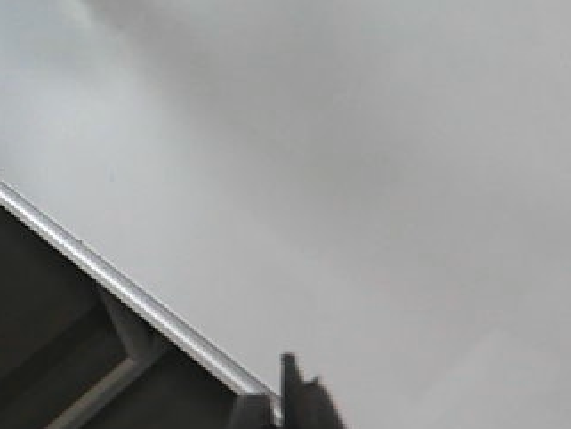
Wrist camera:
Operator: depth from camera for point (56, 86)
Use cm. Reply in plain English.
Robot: Point (56, 86) sits about 60.6 cm away.
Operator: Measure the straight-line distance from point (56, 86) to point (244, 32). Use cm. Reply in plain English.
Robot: Around 18.2 cm.
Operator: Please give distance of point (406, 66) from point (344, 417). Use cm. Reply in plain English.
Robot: Best guess: 19.4 cm.
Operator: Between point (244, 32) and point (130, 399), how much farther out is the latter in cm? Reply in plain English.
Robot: Roughly 90.9 cm.
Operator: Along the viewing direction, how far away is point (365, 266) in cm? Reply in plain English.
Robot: 45.4 cm, roughly.
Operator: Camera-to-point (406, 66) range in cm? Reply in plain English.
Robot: 41.9 cm.
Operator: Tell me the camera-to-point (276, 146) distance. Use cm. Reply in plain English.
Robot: 48.3 cm or so.
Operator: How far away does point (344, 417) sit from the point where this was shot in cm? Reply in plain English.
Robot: About 48.2 cm.
